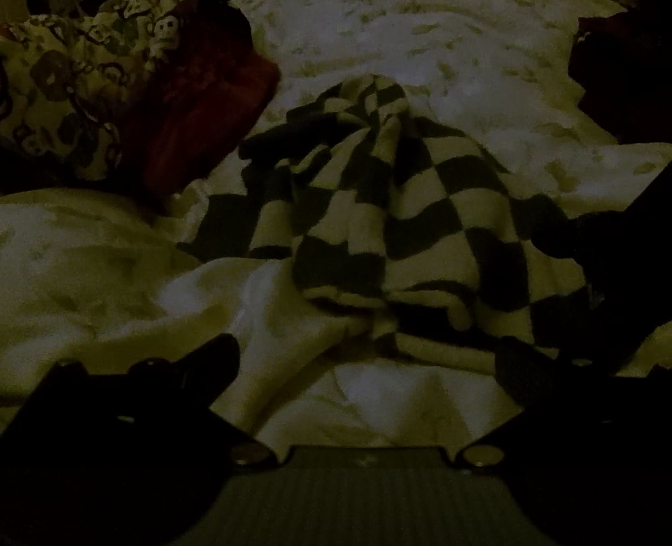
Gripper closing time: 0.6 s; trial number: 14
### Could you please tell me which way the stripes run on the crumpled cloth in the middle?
The crumpled cloth in the middle has a checkered pattern rather than stripes.

### How far is the black-and-white checkered garment at (393, 218) from where the picture was taken?
0.284 m from the camera.

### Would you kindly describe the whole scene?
In a dimly lit view, a crumpled dark-and-light checkered cloth lies on a pale, wrinkled sheet. A cartoon-print cloth and a red cloth are at the upper left, and a dark item is at the upper right. Black gripper parts frame the bottom of the photo.

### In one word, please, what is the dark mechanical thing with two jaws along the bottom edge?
Gripper

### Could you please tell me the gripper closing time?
0.6 s

### Who's farther from the camera here, the dark red cloth at (199, 111) or the spot at pixel (526, 252)?
The dark red cloth at (199, 111), I'd say.

